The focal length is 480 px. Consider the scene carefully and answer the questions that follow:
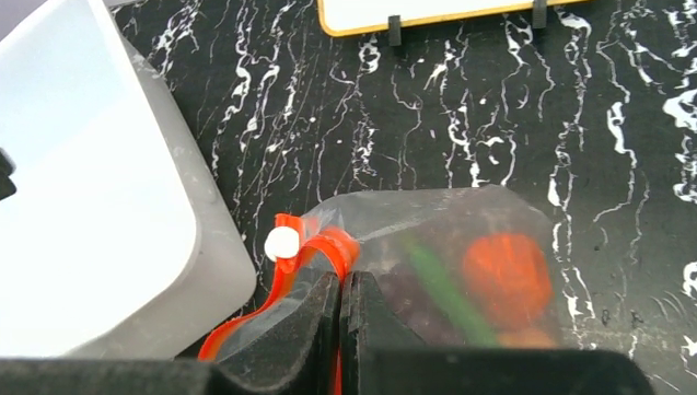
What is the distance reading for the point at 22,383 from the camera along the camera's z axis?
33 millimetres

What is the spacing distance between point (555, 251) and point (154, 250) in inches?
16.72

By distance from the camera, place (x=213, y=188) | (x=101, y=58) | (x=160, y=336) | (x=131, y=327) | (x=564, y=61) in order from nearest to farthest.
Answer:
(x=131, y=327) → (x=160, y=336) → (x=564, y=61) → (x=213, y=188) → (x=101, y=58)

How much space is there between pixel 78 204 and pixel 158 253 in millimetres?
164

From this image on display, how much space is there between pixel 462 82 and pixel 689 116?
0.205 meters

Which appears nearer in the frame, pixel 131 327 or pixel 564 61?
pixel 131 327

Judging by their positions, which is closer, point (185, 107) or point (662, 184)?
point (662, 184)

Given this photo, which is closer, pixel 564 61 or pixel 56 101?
pixel 564 61

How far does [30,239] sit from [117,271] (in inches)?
6.34

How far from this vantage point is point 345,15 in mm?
535

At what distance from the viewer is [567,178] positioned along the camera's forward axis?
0.412 m

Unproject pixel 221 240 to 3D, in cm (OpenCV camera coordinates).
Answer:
(-10.9, 3.7, 41.4)

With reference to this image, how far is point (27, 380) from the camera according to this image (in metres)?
0.033

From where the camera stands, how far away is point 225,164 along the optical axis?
0.563 m

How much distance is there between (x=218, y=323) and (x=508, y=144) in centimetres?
32.7

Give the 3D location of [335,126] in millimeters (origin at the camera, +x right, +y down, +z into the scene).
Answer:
(-14, -77, 528)

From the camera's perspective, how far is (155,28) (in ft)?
2.360

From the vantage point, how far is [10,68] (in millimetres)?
576

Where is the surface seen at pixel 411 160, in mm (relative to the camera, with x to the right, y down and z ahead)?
(64, -37, 476)

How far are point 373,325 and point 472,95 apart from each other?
42.3 cm

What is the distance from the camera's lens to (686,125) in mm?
393

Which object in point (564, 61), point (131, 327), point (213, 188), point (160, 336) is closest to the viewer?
point (131, 327)

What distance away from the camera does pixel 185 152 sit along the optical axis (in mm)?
470
